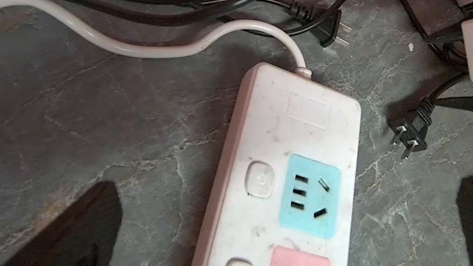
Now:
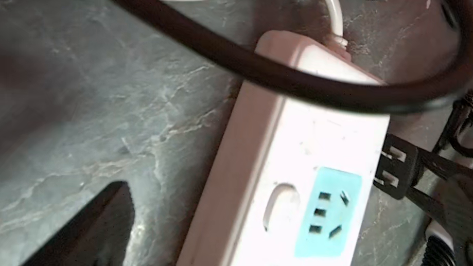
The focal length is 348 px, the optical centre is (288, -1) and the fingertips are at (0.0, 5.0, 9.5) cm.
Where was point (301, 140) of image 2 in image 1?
[268, 130]
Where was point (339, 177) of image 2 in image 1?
[314, 165]
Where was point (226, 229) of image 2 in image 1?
[217, 198]
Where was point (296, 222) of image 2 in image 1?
[275, 193]
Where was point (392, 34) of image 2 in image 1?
[376, 74]
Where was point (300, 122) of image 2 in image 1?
[264, 115]
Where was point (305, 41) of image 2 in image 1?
[261, 63]
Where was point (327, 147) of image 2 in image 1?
[294, 138]
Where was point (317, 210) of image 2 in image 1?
[296, 189]
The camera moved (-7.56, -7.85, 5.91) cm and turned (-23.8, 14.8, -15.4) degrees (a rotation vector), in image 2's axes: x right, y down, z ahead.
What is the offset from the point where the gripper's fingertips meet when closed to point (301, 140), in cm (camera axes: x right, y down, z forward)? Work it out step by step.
In image 1: (268, 130)
Lens distortion: small
Without the rotation = (268, 130) rotated by (23.8, -14.8, 15.4) degrees = (163, -39)
Disparity in y = -39 - 140 = -179 px
Pixels from centre = -39 - (-1) = -38 px
Depth = (focal length × move down - pixels from centre × move ahead) / disparity = (348 × (-7.85) - (-38) × 5.91) / (-179) = (-2731.8 - (-224.58)) / (-179) = -2507.22 / (-179) = 14.0 cm
Right of the camera ≈ 0.5 cm
Down from the camera ≈ 5.3 cm
From the fingertips = (right, down, depth) - fingertips = (0.5, 5.3, 14.0) - (0.0, 5.0, 9.5) = (0.5, 0.3, 4.5) cm
Between the fingers? no
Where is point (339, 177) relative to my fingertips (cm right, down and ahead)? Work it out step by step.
In image 1: (314, 165)
Lens distortion: small
Without the rotation = (314, 165) rotated by (23.8, -14.8, 15.4) degrees = (202, 1)
Disparity in y = 1 - 177 = -176 px
Pixels from centre = 1 - (-1) = 2 px
Depth = (focal length × move down - pixels from centre × move ahead) / disparity = (348 × (-7.85) - 2 × 5.91) / (-176) = (-2731.8 - 11.82) / (-176) = -2743.62 / (-176) = 15.6 cm
Right of the camera ≈ 2.3 cm
Down from the camera ≈ 7.5 cm
From the fingertips = (right, down, depth) - fingertips = (2.3, 7.5, 15.6) - (0.0, 5.0, 9.5) = (2.3, 2.5, 6.1) cm
Between the fingers? no
